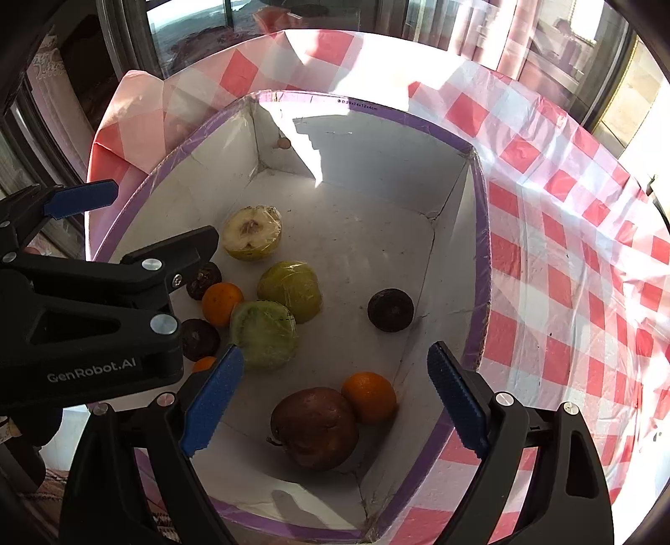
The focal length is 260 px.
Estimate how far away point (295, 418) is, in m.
0.152
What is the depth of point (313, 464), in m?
0.142
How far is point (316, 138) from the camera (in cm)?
25.8
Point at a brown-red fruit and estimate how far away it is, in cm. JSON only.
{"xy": [314, 428], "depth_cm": 14.8}
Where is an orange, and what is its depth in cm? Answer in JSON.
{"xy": [369, 396], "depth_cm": 17.8}
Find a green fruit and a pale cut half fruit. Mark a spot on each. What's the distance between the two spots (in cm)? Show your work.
Green fruit: at (291, 289), depth ≈ 22.0 cm
Pale cut half fruit: at (251, 232), depth ≈ 23.8 cm
Gap across the image ≈ 6.9 cm
Depth gap = 23.8 - 22.0 = 1.8 cm
Total distance = √(gap across the image² + depth gap²) = √(6.9² + 1.8²) = 7.1 cm
